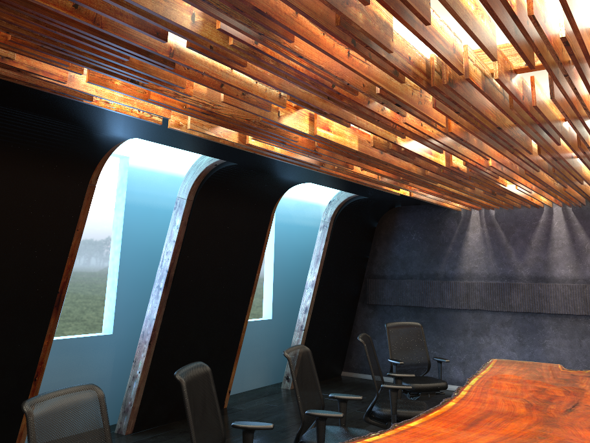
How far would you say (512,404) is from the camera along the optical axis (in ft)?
16.1

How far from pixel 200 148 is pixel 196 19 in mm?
3203

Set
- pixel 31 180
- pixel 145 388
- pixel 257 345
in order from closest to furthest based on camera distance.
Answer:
pixel 31 180
pixel 145 388
pixel 257 345

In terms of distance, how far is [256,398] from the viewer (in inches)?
353

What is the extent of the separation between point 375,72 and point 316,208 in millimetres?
8247

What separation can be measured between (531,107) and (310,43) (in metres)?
1.91

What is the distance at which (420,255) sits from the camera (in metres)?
10.3

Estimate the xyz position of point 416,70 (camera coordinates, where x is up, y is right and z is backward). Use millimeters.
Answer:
(860, 697, -3153)

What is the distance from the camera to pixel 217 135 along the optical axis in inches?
182

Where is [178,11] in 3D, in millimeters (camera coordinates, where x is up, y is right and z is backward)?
(939, -525, -2457)

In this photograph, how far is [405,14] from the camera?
2.35 m

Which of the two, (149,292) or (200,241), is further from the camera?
(149,292)

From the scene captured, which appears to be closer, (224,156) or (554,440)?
(554,440)

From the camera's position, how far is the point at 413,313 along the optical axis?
10.3 meters

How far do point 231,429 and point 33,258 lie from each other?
327 cm

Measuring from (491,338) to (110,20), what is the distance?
8526 millimetres

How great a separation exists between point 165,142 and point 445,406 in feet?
11.1

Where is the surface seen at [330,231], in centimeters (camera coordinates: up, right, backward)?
(-16, 59, -957)

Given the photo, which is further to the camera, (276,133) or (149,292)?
(149,292)

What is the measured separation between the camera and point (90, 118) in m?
4.65

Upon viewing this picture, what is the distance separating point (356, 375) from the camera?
10.8m

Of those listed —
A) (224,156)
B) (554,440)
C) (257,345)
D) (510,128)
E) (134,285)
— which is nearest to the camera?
(554,440)

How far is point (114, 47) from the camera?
9.05 feet
